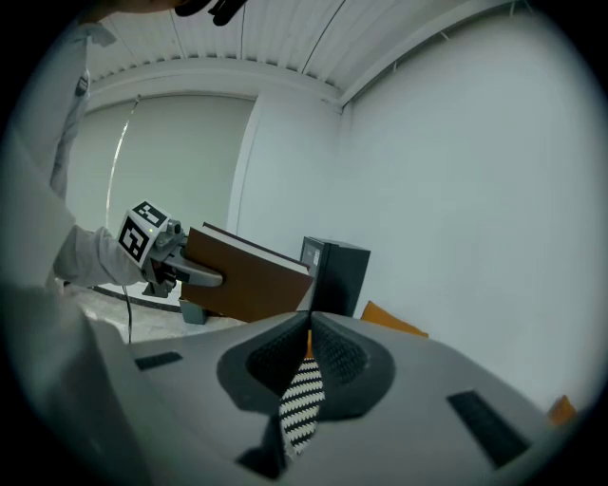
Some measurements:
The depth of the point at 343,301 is 1.02 m.
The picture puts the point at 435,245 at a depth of 0.59 m.
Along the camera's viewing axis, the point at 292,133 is 1.32 m out.
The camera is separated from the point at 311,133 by 1.38 m.
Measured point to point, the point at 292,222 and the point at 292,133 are 0.98 m apart.
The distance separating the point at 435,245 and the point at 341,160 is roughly 1.31 m.
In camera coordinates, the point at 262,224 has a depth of 1.39 m.
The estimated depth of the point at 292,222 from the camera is 1.47 m.
